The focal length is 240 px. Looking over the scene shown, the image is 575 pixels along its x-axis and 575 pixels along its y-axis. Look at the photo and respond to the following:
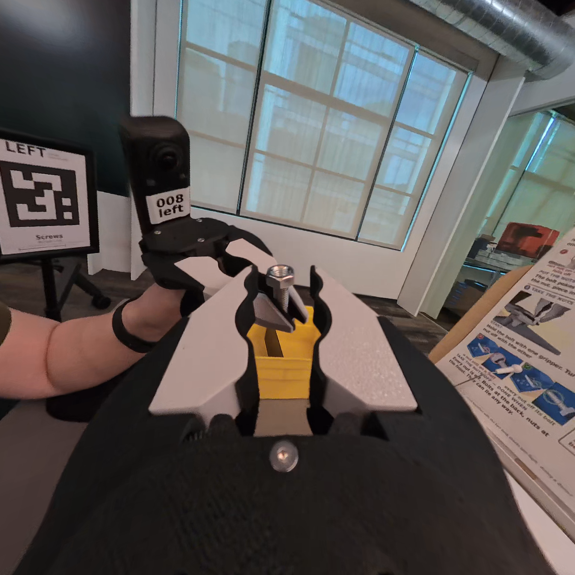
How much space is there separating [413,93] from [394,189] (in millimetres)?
989

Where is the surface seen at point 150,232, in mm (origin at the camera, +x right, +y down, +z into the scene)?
(-120, -48, 212)

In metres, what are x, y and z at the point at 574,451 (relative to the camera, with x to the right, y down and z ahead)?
(0.281, 0.160, 0.236)

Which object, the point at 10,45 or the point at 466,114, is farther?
the point at 466,114

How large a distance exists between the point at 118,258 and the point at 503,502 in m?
2.944

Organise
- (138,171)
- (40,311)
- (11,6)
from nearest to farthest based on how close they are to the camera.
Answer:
(138,171)
(11,6)
(40,311)

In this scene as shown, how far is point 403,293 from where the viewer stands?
3491mm

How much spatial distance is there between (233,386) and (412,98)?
3672 mm

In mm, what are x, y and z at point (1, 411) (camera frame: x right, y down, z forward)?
(-428, 185, 361)

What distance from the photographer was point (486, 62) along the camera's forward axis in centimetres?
261.7

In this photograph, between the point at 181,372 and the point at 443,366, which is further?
the point at 443,366

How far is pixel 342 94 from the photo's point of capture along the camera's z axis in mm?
2554

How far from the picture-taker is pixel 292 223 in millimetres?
2957

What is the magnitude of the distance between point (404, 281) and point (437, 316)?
2.071ft

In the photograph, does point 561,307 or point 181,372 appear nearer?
point 181,372

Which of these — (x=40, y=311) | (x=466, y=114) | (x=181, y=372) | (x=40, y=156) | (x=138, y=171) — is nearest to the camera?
(x=181, y=372)

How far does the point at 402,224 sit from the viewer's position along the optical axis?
3.249 m

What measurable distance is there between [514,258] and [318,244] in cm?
224.0

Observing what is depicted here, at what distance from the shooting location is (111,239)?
7.592ft

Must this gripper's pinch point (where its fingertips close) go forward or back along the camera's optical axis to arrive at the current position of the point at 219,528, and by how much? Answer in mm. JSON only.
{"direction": "back", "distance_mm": 112}

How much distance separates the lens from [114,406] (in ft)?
0.208

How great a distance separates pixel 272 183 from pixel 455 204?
218.8cm

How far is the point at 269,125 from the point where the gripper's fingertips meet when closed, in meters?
2.911

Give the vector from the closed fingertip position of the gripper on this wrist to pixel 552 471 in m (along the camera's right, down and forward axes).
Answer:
(0.265, 0.196, 0.086)

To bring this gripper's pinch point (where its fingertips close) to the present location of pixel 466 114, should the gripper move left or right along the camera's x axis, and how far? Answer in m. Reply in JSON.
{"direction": "right", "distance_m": 2.074}

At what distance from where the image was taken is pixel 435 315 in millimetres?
3341

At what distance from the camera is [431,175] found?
2.995 m
